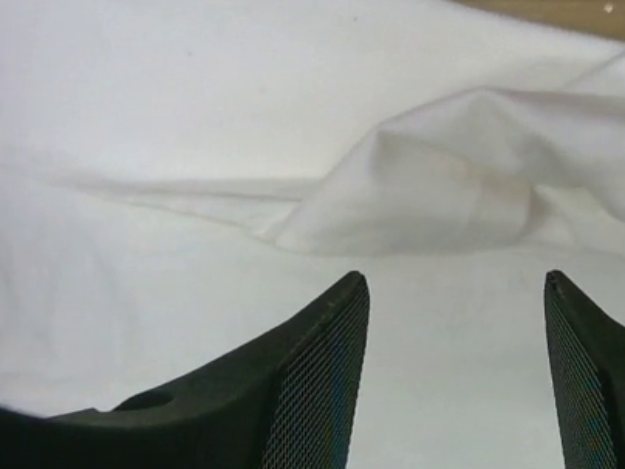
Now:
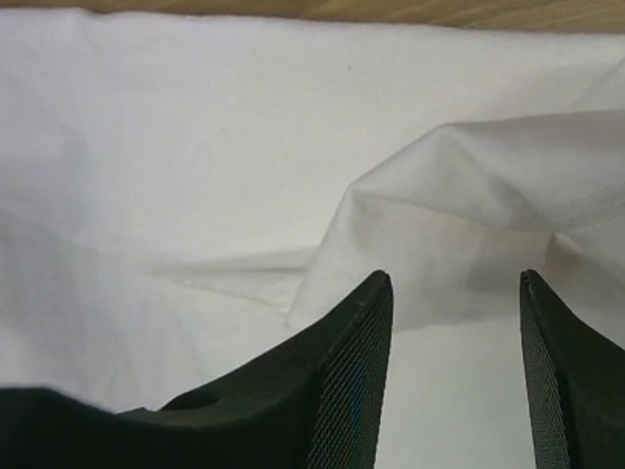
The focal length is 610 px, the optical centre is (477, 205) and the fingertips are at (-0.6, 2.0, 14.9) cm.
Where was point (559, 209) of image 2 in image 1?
[586, 166]
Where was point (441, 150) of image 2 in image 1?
[474, 108]
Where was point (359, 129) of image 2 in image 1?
[357, 76]
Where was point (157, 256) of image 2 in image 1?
[79, 170]
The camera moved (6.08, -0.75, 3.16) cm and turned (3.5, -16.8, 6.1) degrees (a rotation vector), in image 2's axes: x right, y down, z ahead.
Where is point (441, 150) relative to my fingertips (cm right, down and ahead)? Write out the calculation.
Match in image 1: (474, 108)
Lens distortion: small
With the camera's turn undone = (474, 108) rotated by (-3.5, 16.8, -6.1) degrees = (648, 134)
Shift in x = 648 - 441 = 207 px
Pixels from centre = 648 - 477 = 171 px
Depth = (focal length * move right - pixels from centre * move ahead) / shift = (610 * 6.08 - 171 * 3.16) / 207 = (3708.8 - 540.36) / 207 = 3168.44 / 207 = 15.3 cm
Right of the camera = (x - centre x) * depth / focal length = (441 - 477) * 15.3 / 610 = -0.9 cm
Down from the camera = (y - centre y) * depth / focal length = (150 - 205) * 15.3 / 610 = -1.4 cm
Offset = (right, down, depth) - fingertips = (-0.9, -1.4, 15.3) - (-0.6, 2.0, 14.9) = (-0.3, -3.4, 0.4) cm
Between the fingers? no
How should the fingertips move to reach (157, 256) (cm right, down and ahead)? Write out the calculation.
Match in image 1: (79, 170)
Lens distortion: small
With the camera's turn undone = (79, 170) rotated by (-3.5, 16.8, -6.1) degrees = (299, 238)
Shift in x = 299 - 157 = 142 px
Pixels from centre = 299 - 477 = -178 px
Depth = (focal length * move right - pixels from centre * move ahead) / shift = (610 * 6.08 - (-178) * 3.16) / 142 = (3708.8 - (-562.48)) / 142 = 4271.28 / 142 = 30.1 cm
Right of the camera: about -16.0 cm
Down from the camera: about 2.5 cm
Offset = (right, down, depth) - fingertips = (-16.0, 2.5, 30.1) - (-0.6, 2.0, 14.9) = (-15.4, 0.5, 15.2) cm
Between the fingers? no
